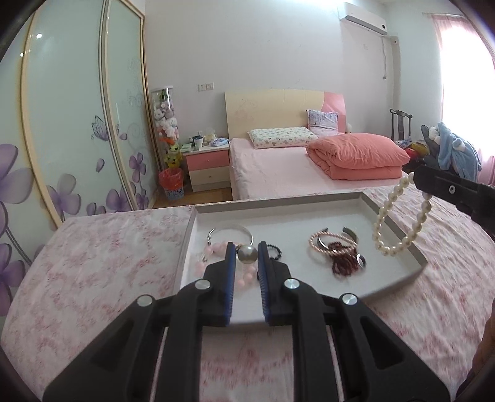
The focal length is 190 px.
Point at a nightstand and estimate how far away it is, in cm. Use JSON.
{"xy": [207, 165], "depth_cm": 188.2}
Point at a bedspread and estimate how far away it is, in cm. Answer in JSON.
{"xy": [98, 263], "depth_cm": 24.2}
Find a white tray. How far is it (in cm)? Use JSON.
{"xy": [282, 222], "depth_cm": 31.7}
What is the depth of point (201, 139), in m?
1.885
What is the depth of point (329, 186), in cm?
106.2
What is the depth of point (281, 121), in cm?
201.1
